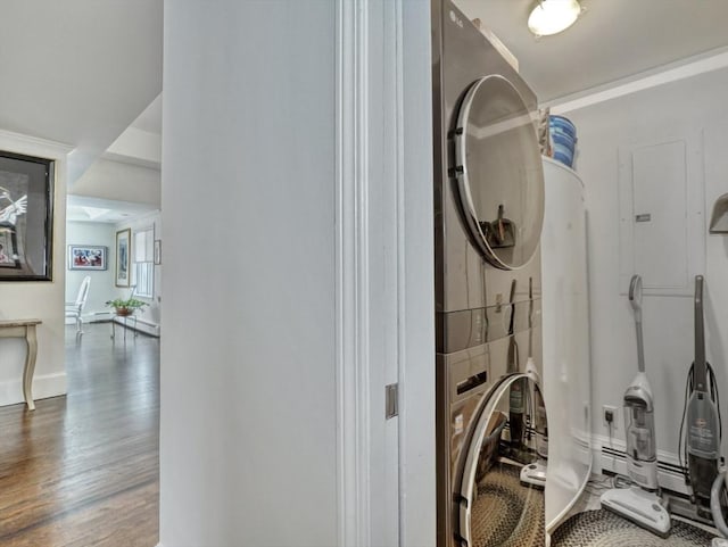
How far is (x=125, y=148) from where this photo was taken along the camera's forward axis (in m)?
3.95

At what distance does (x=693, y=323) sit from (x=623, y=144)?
1.06 meters

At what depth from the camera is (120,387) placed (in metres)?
3.56

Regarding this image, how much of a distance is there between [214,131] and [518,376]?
1.07m

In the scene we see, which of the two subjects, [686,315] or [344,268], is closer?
[344,268]

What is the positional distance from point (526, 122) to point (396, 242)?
80 centimetres

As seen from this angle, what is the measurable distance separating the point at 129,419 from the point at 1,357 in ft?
4.41

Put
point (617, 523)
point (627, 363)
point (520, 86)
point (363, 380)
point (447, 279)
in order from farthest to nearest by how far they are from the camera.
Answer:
point (627, 363) > point (617, 523) > point (520, 86) > point (447, 279) > point (363, 380)

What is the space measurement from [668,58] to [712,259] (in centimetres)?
109

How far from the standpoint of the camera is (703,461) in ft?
5.66

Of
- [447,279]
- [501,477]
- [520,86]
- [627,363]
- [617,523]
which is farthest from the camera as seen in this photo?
[627,363]

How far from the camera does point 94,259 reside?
28.3ft

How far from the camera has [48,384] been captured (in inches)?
130

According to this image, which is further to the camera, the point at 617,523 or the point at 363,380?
the point at 617,523

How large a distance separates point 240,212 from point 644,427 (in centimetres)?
209

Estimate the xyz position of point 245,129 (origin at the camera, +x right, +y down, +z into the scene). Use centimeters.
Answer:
(-28, -34, 89)

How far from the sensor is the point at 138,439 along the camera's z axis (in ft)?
8.02

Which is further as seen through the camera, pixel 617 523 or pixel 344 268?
pixel 617 523

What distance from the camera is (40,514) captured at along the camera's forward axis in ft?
5.59

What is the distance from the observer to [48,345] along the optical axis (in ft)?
10.9

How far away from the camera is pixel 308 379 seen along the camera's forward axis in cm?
69

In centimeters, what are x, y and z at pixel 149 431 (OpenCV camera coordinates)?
(-144, 106, 255)

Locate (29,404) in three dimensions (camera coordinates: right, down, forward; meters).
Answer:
(-2.67, 1.04, 3.03)
